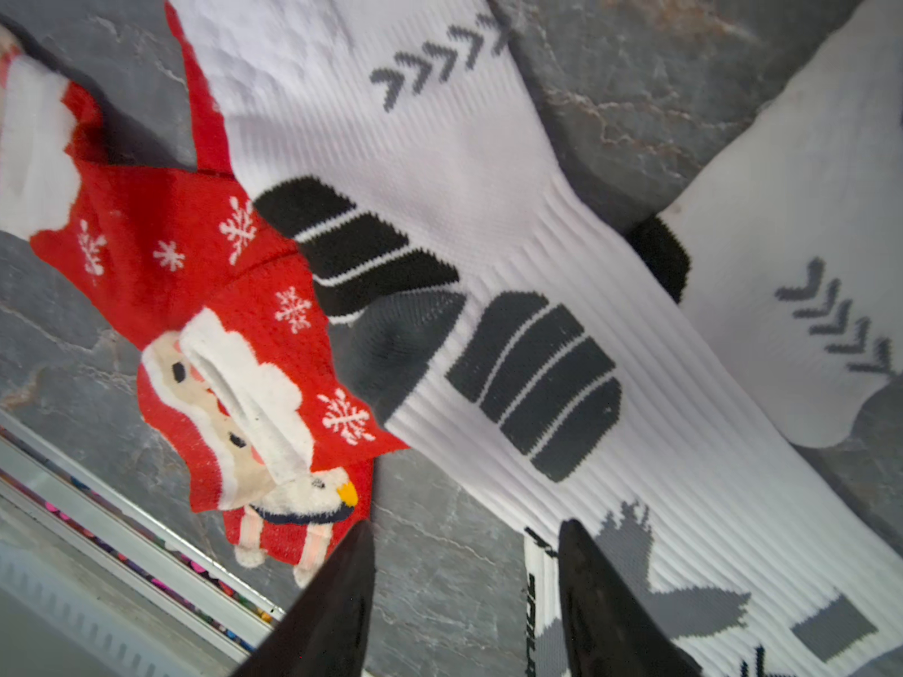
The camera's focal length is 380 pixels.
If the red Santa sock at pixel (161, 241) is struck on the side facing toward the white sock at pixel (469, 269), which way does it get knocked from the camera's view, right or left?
Left
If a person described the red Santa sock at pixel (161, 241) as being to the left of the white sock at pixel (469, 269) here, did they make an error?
No
